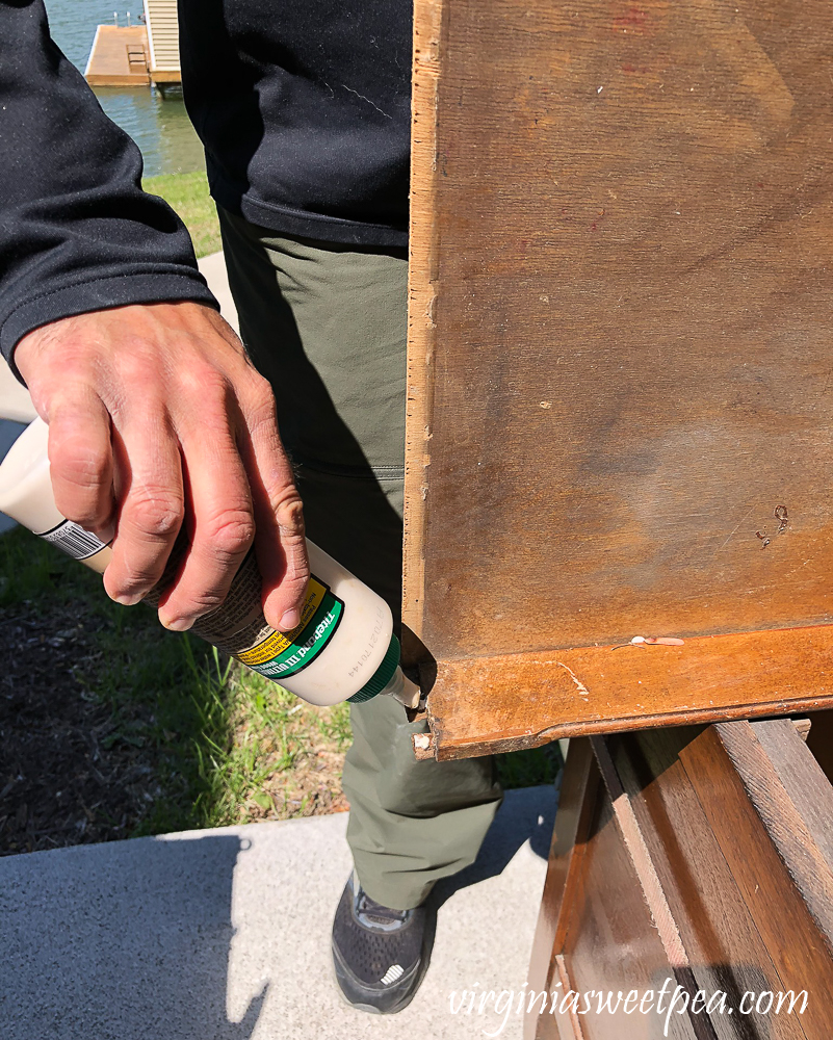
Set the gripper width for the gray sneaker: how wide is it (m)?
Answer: 0.13 meters
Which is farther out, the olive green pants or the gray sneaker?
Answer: The gray sneaker
